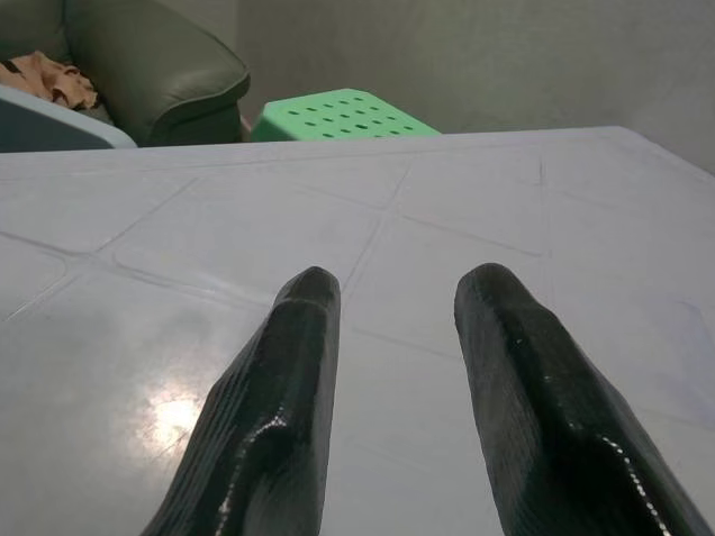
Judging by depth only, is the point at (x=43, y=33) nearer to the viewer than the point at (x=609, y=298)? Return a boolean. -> false
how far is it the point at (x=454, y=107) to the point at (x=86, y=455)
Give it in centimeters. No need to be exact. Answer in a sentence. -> The 3D distance between the point at (x=454, y=107) and the point at (x=86, y=455) comes to 82 cm.
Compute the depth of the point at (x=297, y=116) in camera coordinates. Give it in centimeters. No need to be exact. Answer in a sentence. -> The point at (x=297, y=116) appears at a camera distance of 73 cm.
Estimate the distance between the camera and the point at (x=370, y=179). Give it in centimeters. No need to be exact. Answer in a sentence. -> From the lens, the point at (x=370, y=179) is about 32 cm away.
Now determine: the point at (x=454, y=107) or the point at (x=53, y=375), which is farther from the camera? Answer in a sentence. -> Of the point at (x=454, y=107) and the point at (x=53, y=375), the one farther from the camera is the point at (x=454, y=107).
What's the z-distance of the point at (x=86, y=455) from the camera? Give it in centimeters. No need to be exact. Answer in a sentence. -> The point at (x=86, y=455) has a depth from the camera of 14 cm.
